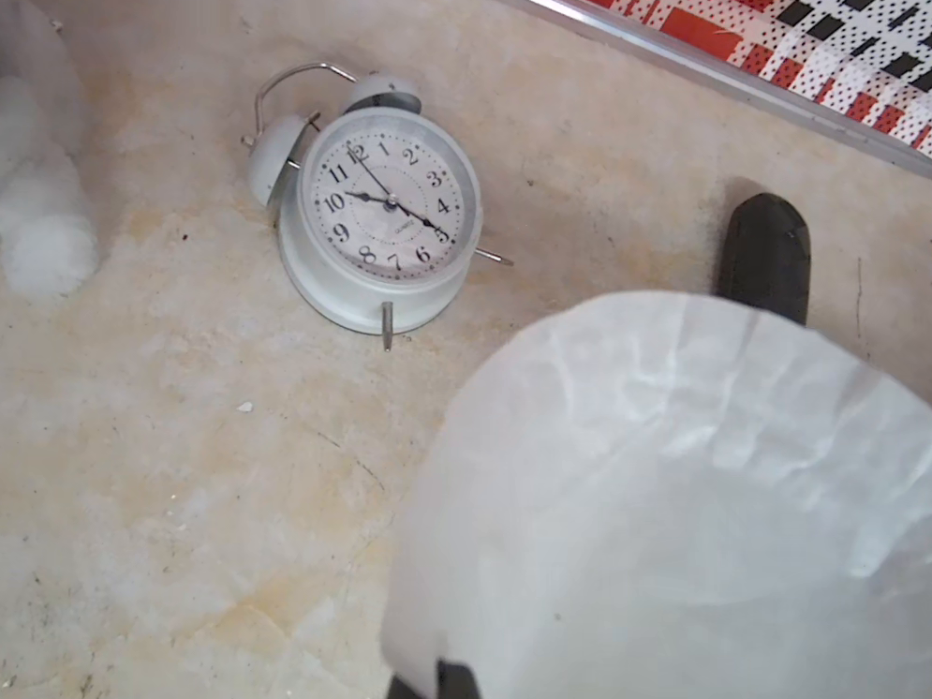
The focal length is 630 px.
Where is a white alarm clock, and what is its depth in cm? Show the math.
Position in the image: (371, 195)
Endpoints: (279, 246), (449, 135)
Size in pixels = √((449 − 279)² + (246 − 135)²) = 203 px
True size ≈ 11.2 cm
Depth = focal length × true size / size in pixels = 630 × 11.2 / 203 = 34.8 cm
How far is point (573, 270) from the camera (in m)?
0.423
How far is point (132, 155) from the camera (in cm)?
35.8
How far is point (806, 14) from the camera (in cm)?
50.9
